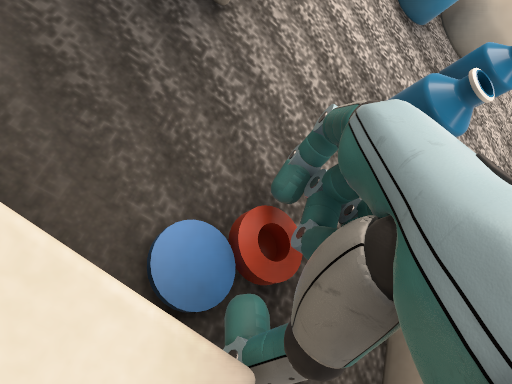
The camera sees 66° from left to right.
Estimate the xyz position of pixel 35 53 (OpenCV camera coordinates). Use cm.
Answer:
(-9.8, -6.2, 17.6)

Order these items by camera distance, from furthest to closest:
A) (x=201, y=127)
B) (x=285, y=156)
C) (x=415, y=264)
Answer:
(x=285, y=156) > (x=201, y=127) > (x=415, y=264)

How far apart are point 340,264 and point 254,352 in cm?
5.7

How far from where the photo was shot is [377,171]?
108 millimetres

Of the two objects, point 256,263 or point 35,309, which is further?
point 256,263

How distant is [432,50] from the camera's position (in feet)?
1.31

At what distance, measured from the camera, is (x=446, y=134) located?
4.38 inches

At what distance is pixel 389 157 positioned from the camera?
4.20 inches

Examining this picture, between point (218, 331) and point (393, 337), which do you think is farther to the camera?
point (393, 337)

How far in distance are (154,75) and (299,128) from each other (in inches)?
3.80

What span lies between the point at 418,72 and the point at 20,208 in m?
0.35

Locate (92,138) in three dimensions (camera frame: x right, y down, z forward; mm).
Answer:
(-74, -24, 178)

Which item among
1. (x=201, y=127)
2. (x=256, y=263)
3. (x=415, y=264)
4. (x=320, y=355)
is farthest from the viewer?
(x=201, y=127)

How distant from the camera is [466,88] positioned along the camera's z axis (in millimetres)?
252

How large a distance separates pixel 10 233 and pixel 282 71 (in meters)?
0.20

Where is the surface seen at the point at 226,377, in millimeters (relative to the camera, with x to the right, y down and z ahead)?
(-9, 54, 114)

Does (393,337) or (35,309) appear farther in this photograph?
(393,337)

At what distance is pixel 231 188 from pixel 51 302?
123 mm

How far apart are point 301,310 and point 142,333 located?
0.145 ft

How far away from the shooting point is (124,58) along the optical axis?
0.656 ft

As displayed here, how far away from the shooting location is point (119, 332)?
0.337 feet

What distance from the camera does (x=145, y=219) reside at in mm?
179

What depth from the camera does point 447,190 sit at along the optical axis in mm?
87
